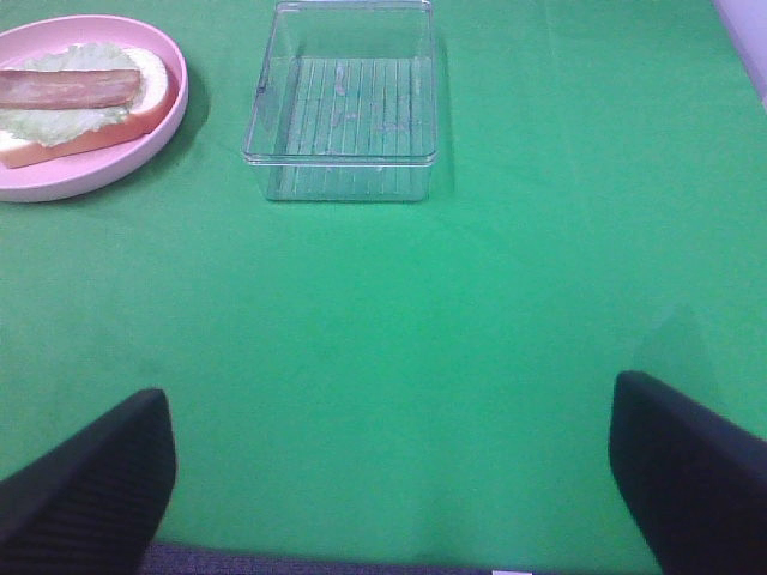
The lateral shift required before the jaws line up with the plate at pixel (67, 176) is 21 cm left.
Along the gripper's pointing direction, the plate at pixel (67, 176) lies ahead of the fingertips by 32 cm.
